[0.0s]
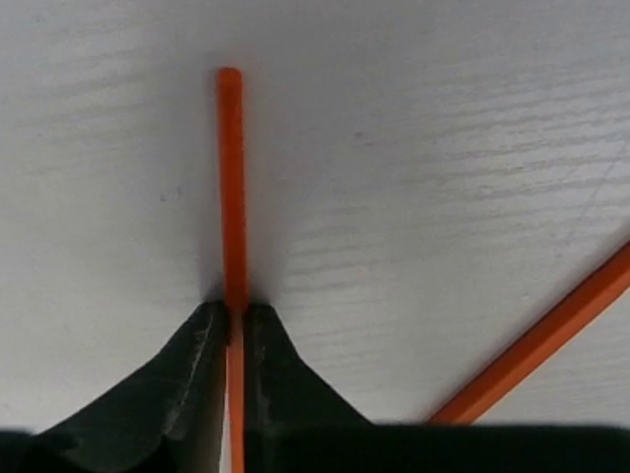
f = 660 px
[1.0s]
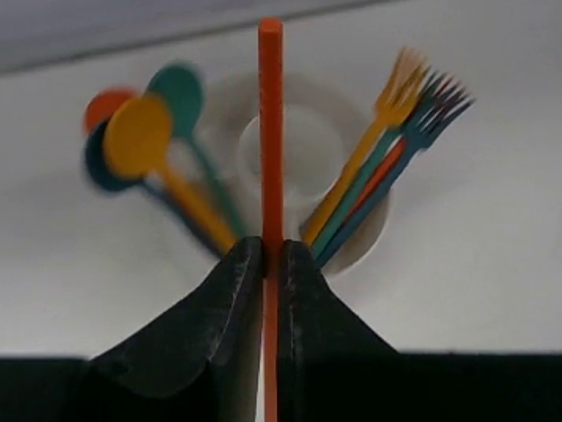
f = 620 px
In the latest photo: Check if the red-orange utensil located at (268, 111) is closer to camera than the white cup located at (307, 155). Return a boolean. true
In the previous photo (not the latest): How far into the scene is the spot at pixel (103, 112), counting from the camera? It's 10.8 centimetres away.
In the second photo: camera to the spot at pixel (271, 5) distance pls Roughly 54.2 centimetres from the viewpoint.
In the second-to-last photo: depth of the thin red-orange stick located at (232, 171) It's 11.7 centimetres away.
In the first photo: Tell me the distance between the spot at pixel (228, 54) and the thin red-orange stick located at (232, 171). Around 2.3 centimetres.
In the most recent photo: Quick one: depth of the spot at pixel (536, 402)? About 3.2 centimetres.
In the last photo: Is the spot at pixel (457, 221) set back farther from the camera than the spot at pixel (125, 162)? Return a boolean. true
